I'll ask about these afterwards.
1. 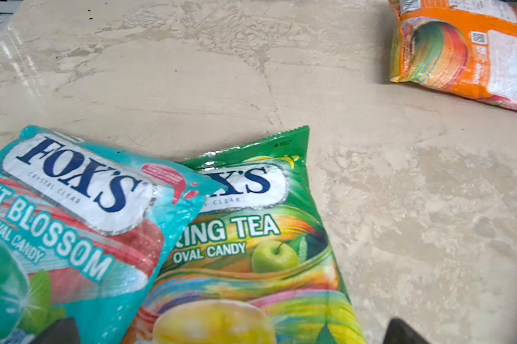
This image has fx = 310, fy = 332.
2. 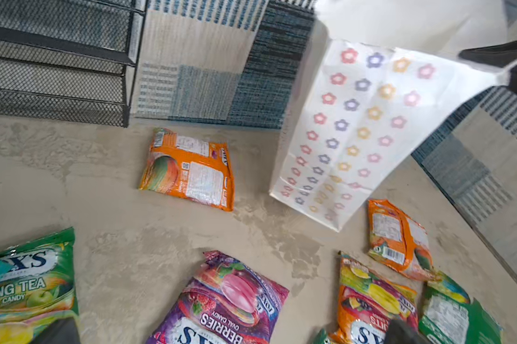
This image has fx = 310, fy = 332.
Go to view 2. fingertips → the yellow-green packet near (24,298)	12.7 in
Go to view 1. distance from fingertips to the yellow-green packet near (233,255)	2.2 in
